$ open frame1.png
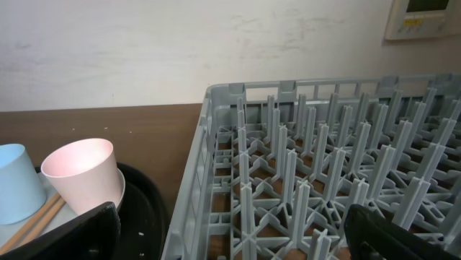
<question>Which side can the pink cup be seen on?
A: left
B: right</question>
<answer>A</answer>
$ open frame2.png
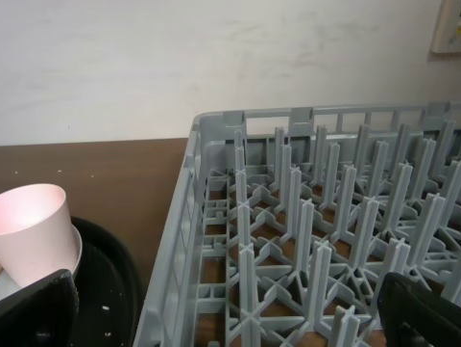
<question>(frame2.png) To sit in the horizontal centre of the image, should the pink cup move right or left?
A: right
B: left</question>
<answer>A</answer>
